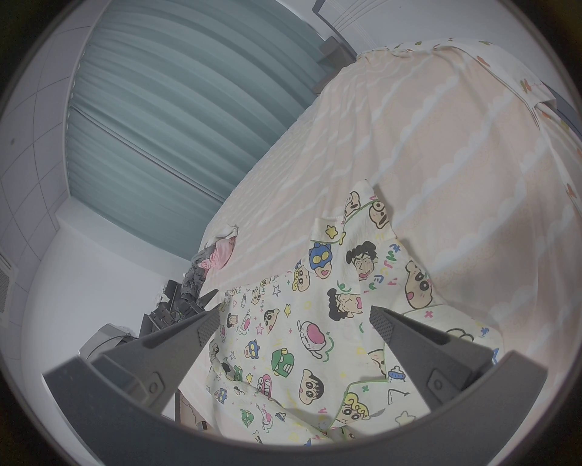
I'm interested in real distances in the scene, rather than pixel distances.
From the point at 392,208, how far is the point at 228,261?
596 millimetres

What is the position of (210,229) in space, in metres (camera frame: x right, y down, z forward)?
(-0.738, -0.039, 1.342)

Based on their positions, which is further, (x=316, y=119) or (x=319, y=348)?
(x=316, y=119)

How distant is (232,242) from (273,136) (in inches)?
40.97

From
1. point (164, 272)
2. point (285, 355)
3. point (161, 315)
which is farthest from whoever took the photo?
point (164, 272)

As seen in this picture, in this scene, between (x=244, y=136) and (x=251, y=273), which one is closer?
(x=251, y=273)

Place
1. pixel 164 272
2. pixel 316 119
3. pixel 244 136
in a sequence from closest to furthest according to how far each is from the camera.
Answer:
pixel 316 119
pixel 244 136
pixel 164 272

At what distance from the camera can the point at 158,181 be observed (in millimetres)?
1344

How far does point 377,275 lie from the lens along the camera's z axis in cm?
14.9

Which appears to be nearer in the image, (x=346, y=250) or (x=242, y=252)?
(x=346, y=250)

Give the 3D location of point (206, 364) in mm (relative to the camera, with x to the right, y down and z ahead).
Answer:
(-284, 442, 393)

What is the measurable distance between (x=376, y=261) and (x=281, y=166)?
1.925 ft

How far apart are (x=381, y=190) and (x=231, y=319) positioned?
46.7 cm

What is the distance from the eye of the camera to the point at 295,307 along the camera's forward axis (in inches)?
9.43

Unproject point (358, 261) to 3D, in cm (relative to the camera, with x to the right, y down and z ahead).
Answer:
(8.6, 3.7, 19.1)

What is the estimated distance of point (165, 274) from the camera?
81.57 inches

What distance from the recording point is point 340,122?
0.333 meters

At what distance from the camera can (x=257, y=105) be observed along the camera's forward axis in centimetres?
100.8

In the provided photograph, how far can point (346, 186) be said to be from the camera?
26.9cm

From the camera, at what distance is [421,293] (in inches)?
4.80

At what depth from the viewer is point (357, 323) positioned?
166 millimetres

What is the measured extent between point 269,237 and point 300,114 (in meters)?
1.186

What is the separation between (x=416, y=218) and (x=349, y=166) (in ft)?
0.547
